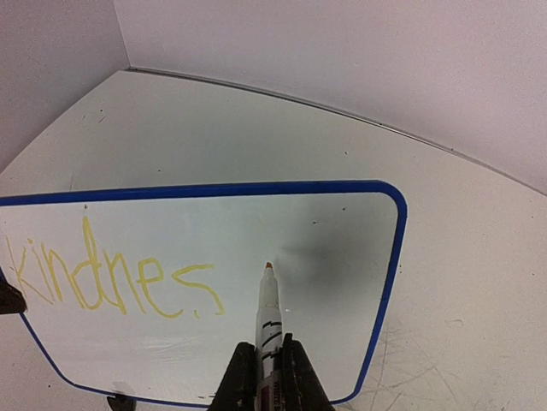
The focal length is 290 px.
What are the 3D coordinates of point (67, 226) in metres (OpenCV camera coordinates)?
(-0.121, 0.012, 0.150)

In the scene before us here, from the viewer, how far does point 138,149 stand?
46.7 cm

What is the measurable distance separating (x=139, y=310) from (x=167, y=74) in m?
0.65

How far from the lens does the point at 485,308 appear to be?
0.943ft

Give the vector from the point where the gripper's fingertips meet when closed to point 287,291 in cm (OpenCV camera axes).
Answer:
(1.0, -0.1, 7.5)

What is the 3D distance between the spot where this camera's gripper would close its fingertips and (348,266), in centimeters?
8.3

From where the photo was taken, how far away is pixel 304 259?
0.524 feet

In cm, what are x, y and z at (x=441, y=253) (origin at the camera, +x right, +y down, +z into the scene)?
(23.0, 6.1, 33.9)

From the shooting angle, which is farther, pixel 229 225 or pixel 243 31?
pixel 243 31

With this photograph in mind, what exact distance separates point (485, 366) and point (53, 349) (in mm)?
458

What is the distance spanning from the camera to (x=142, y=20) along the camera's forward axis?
1.916ft

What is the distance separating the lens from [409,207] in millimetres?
383

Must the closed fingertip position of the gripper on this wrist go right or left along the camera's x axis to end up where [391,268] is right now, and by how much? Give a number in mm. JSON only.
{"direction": "right", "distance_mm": 73}

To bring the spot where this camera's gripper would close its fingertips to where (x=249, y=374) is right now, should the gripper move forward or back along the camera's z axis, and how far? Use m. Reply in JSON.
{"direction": "back", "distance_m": 0.022}

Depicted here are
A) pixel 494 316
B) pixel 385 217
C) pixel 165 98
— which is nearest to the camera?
pixel 385 217

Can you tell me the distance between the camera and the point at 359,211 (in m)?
0.15

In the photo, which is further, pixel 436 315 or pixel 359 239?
pixel 436 315

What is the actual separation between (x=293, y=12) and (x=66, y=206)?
483mm

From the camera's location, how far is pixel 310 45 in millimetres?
478

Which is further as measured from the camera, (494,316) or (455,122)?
(455,122)

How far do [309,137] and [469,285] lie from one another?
1.082 feet

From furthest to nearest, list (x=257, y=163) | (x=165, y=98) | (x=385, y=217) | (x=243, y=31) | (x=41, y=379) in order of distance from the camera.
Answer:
(x=165, y=98)
(x=243, y=31)
(x=257, y=163)
(x=41, y=379)
(x=385, y=217)

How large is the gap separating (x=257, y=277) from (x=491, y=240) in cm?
38.1

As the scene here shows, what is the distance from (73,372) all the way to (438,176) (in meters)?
0.55

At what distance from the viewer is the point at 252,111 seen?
0.52 m

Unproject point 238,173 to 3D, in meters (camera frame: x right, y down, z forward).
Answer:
(-0.042, -0.048, 0.426)

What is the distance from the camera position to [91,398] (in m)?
0.24
